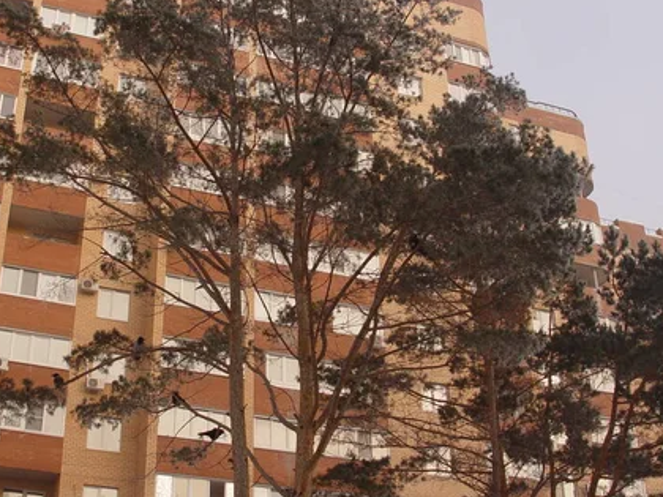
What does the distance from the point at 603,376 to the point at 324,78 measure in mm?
9251

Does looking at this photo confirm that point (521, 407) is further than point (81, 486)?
No

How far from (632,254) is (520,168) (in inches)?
345

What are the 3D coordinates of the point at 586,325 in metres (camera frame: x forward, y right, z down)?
(22.15, 5.07, 1.54)

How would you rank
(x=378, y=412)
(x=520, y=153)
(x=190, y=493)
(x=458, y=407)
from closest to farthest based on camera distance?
1. (x=520, y=153)
2. (x=378, y=412)
3. (x=458, y=407)
4. (x=190, y=493)

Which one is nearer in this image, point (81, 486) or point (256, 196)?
point (256, 196)

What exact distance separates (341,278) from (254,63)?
11.5m

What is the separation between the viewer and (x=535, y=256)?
1646 centimetres

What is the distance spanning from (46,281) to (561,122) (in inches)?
905

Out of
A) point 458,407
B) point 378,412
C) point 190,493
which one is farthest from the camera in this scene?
point 190,493

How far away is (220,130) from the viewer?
1861 centimetres

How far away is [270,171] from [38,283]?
49.5 feet

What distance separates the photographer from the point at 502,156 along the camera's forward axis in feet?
52.3

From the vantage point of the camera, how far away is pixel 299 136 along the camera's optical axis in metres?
17.3

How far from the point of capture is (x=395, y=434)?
23.1 metres

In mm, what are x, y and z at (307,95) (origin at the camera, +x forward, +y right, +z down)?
(18606, -416, -2610)

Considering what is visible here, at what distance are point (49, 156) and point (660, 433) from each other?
14536 millimetres

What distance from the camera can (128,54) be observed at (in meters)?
17.7

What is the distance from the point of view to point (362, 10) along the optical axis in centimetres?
1799

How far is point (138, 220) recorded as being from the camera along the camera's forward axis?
59.0 feet

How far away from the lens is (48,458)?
2778 centimetres

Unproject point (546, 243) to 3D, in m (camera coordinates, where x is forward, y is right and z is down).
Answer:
(16.47, 3.20, -0.07)

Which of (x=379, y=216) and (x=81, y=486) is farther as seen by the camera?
(x=81, y=486)
